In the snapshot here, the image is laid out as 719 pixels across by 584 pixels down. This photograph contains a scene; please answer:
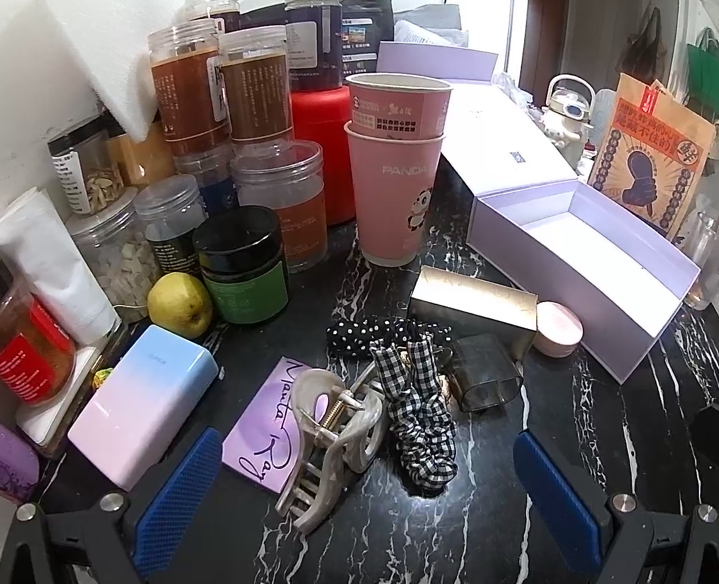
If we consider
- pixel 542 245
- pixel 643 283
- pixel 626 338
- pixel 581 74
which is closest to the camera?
pixel 626 338

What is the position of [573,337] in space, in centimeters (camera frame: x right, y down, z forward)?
(17.7, 3.4, 25.0)

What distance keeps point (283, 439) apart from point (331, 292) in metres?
0.15

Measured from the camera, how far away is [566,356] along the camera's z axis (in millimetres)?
262

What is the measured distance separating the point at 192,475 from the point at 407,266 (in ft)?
0.96

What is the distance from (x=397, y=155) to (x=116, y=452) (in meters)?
0.29

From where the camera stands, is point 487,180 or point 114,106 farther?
point 487,180

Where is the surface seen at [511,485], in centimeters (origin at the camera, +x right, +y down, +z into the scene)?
(9.8, 12.2, 18.6)

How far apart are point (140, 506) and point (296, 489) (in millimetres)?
139

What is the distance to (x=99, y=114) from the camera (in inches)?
8.21

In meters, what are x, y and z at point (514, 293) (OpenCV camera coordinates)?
(0.124, -0.001, 0.263)

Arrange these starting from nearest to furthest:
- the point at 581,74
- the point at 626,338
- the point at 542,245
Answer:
1. the point at 626,338
2. the point at 542,245
3. the point at 581,74

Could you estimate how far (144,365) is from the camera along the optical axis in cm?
21.6

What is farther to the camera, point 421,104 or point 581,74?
point 581,74

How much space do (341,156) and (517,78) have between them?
0.96 meters

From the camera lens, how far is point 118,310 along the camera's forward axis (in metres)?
0.27

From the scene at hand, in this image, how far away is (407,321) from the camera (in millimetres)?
260

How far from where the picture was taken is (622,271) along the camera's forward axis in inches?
13.74

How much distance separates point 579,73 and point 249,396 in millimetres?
3802

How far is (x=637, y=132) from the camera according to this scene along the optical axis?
32.2 centimetres

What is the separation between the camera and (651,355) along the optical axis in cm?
25.9

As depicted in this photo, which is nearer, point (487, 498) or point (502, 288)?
point (487, 498)

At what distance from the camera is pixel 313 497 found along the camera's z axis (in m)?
0.18
